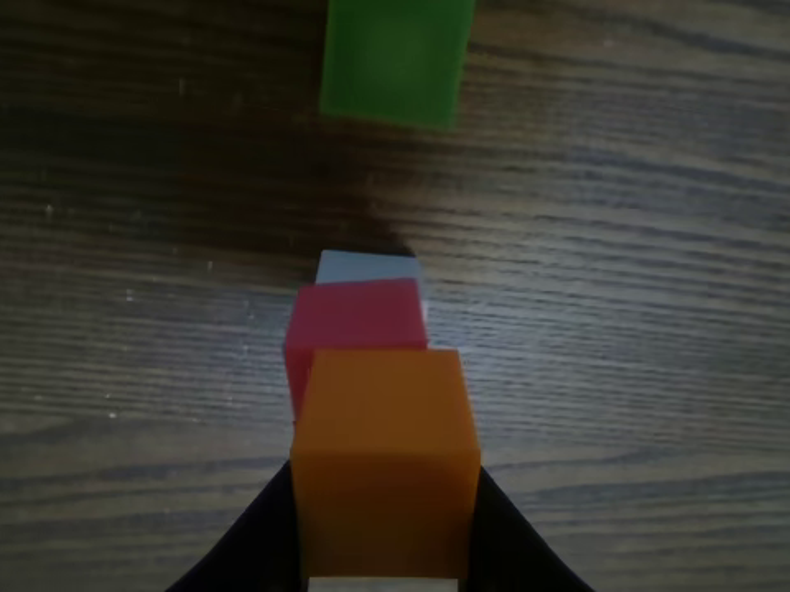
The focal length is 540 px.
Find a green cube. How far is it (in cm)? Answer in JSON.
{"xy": [392, 60], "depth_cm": 9.7}
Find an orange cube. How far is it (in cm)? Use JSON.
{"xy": [387, 436], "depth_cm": 8.0}
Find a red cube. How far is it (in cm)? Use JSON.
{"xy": [354, 321], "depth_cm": 11.1}
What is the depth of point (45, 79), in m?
0.122
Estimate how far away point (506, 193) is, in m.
0.136
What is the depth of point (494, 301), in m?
0.150
